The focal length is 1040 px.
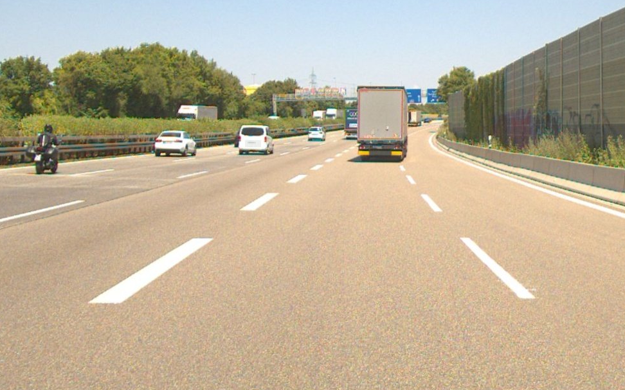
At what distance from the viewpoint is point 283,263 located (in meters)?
12.8

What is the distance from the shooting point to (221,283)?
11010mm

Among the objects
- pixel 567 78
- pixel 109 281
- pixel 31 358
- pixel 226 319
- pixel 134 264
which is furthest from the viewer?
pixel 567 78

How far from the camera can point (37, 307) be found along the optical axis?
376 inches

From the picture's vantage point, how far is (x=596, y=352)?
24.3 feet

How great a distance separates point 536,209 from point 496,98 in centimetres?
4618

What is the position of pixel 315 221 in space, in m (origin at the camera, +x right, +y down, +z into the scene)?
(0.06, 0.45, 18.90)

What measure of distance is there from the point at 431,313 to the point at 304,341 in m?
1.52

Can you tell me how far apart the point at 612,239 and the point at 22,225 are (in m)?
9.42

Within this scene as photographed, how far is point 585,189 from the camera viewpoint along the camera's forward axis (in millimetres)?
28634

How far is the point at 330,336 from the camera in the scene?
821 cm

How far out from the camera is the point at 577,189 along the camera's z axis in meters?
29.8

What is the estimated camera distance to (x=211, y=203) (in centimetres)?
2320

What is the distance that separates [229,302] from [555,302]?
3050 mm

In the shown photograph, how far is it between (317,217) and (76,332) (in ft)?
37.8

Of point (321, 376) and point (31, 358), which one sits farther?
point (31, 358)

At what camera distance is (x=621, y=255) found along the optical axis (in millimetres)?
13636

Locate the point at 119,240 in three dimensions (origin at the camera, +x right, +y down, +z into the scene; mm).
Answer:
(-2753, 616, 15453)

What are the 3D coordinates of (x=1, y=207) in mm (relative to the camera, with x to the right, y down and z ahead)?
(-6207, 219, 21765)

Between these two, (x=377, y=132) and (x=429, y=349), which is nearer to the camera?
(x=429, y=349)

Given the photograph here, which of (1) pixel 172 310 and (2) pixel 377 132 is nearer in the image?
(1) pixel 172 310

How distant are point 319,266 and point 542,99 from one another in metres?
36.7

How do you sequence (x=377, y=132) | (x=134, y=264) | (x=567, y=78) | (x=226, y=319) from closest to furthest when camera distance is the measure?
(x=226, y=319), (x=134, y=264), (x=567, y=78), (x=377, y=132)
